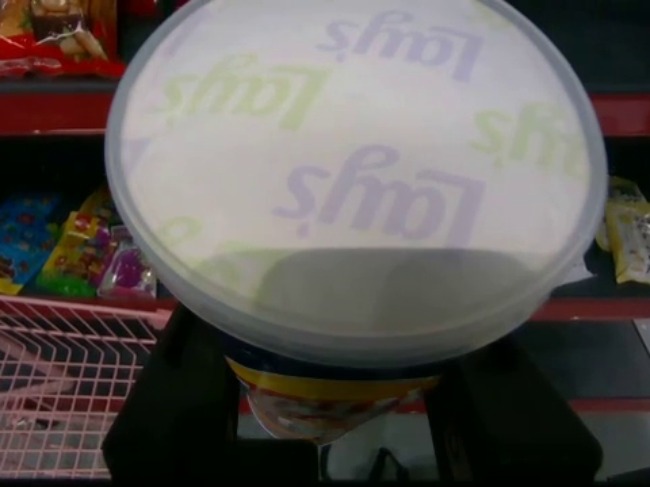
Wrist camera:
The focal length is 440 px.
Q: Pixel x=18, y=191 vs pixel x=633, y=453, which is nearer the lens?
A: pixel x=18, y=191
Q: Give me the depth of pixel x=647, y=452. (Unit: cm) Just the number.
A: 118.6
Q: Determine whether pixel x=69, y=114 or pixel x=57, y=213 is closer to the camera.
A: pixel x=69, y=114
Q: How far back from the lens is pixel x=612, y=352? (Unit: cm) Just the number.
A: 118.3
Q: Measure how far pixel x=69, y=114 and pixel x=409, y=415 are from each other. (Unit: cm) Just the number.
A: 103.3
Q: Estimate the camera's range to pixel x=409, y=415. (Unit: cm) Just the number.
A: 113.7
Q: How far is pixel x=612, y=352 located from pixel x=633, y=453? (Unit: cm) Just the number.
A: 26.7
